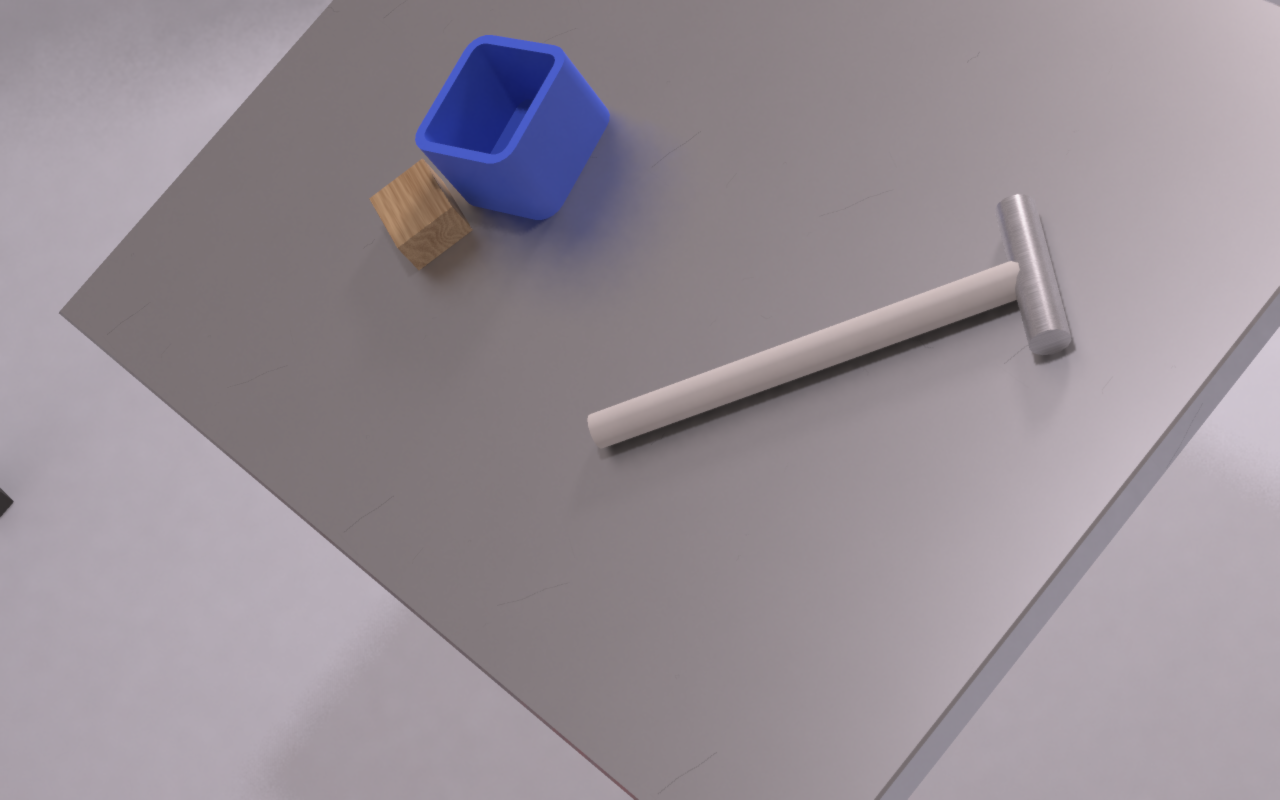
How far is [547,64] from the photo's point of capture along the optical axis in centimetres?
165.0

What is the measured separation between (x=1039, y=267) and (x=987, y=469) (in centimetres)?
13.5

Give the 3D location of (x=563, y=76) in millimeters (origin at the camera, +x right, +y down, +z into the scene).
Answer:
(-56, -235, 1622)

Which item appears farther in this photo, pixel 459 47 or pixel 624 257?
pixel 459 47

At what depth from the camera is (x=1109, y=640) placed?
215.7 centimetres

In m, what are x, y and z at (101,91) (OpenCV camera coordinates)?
(-0.803, -0.460, 3.323)

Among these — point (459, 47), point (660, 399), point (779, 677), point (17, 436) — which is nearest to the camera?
point (779, 677)

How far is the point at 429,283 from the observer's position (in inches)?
65.96

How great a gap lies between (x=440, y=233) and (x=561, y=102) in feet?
0.452

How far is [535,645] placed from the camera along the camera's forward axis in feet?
4.804

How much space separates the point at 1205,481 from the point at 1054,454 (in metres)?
0.890

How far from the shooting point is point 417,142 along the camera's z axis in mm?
1647

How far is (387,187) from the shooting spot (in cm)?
170.1

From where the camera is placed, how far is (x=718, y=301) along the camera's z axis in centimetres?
154.1

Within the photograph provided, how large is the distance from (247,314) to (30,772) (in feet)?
3.831

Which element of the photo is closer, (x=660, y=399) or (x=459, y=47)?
(x=660, y=399)

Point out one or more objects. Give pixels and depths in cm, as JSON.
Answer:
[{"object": "block", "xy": [420, 214], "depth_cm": 166.9}, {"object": "hammer", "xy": [869, 332], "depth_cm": 144.1}]

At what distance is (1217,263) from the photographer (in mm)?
1378
